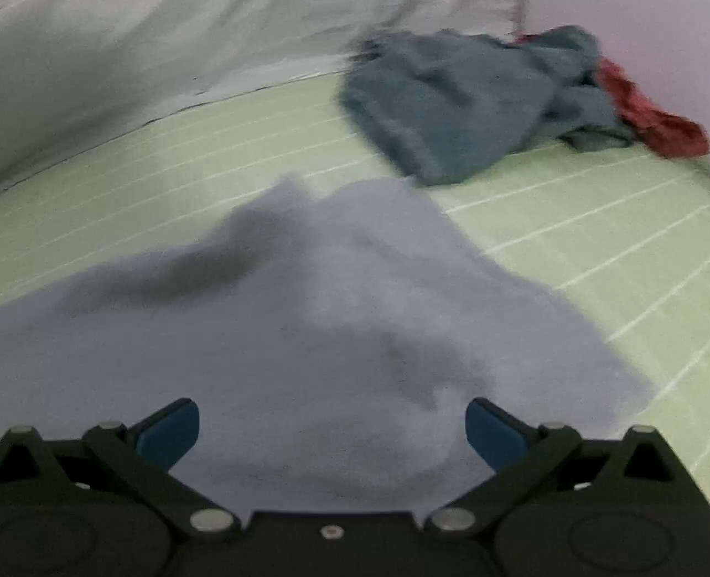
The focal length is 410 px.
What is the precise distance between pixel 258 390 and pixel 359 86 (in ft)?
1.074

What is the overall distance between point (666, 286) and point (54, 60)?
623 millimetres

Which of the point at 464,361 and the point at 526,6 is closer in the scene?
the point at 464,361

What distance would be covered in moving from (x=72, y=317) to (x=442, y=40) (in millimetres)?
418

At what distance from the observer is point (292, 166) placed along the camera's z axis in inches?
13.23

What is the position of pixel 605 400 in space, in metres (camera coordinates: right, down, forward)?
(0.132, 0.057, 0.181)

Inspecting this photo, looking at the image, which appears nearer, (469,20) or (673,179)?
(673,179)

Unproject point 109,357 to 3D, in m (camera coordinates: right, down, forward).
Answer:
(-0.145, 0.040, 0.211)

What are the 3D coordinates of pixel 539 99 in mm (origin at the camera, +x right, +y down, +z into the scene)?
(157, -160, 299)

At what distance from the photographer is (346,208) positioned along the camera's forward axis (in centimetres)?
29.1

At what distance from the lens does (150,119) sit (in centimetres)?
44.3

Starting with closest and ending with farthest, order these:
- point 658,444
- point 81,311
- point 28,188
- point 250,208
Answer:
1. point 658,444
2. point 81,311
3. point 250,208
4. point 28,188

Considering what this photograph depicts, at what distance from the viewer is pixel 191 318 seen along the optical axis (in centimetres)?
22.8

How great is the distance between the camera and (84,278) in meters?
0.258

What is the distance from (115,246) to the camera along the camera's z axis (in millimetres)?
281

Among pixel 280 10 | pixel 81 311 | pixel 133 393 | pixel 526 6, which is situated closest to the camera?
pixel 133 393

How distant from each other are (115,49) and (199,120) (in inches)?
5.66

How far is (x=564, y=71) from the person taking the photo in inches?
11.44

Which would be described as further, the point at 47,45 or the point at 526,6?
the point at 526,6

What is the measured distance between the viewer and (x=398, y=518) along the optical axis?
0.182 ft

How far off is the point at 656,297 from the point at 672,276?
37 mm

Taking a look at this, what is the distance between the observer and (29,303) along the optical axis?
0.243 meters

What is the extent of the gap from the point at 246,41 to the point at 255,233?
33.2 cm
